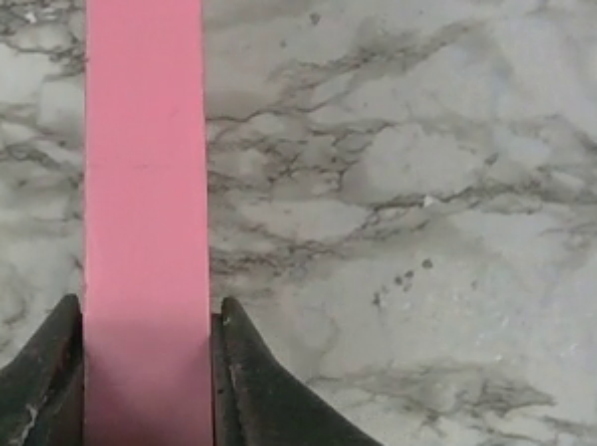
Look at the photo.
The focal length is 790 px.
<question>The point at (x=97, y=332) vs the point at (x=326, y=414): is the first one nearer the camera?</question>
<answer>no</answer>
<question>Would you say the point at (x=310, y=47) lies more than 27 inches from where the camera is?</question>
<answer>no</answer>
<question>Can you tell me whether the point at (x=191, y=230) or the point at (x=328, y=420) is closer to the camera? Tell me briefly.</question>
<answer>The point at (x=328, y=420) is the nearer one.</answer>
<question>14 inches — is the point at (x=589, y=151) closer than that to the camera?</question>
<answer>no</answer>
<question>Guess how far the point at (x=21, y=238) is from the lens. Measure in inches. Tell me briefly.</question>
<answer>The camera is 18.7 inches from the point at (x=21, y=238).</answer>
